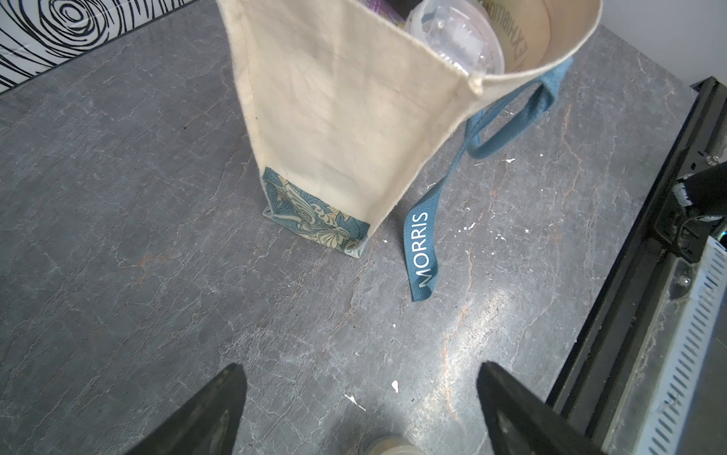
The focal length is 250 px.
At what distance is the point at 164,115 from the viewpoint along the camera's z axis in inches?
13.13

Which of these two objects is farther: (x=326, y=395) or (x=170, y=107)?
(x=170, y=107)

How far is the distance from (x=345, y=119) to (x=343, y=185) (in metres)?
0.058

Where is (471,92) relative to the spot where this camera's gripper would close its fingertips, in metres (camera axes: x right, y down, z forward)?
(0.045, -0.103, 0.009)

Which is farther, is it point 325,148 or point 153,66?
point 153,66

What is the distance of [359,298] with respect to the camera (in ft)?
0.956

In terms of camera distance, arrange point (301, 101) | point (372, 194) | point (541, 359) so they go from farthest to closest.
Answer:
1. point (541, 359)
2. point (372, 194)
3. point (301, 101)

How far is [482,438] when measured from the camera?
0.861ft

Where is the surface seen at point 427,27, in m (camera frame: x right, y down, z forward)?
(0.040, -0.114, 0.153)

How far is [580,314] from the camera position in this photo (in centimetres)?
31.7

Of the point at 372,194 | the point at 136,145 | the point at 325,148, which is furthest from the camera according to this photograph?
the point at 136,145

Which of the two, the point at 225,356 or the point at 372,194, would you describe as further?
the point at 225,356

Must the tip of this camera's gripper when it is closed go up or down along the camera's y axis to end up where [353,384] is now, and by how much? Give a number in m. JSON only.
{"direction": "down", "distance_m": 0.099}

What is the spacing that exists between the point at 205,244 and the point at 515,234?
15.25 inches

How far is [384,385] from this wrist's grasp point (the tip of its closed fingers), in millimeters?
201

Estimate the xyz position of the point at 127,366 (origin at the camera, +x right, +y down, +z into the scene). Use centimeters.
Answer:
(-22.7, 12.4, 24.6)

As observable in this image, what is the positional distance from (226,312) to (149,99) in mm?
289

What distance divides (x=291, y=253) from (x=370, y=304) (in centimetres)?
10.7

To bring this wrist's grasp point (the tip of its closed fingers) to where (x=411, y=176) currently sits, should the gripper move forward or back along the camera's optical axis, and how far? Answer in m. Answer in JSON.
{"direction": "forward", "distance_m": 0.060}

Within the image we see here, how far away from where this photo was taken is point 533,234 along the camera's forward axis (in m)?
0.344

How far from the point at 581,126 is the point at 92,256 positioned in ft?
2.267

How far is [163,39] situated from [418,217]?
1.441 feet

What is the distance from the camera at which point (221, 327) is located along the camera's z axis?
26.6cm

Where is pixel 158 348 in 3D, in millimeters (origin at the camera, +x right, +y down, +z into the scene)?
(-202, 111, 254)

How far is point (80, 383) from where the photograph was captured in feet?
0.781

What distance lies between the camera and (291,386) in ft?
0.843

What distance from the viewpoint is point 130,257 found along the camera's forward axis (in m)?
0.276
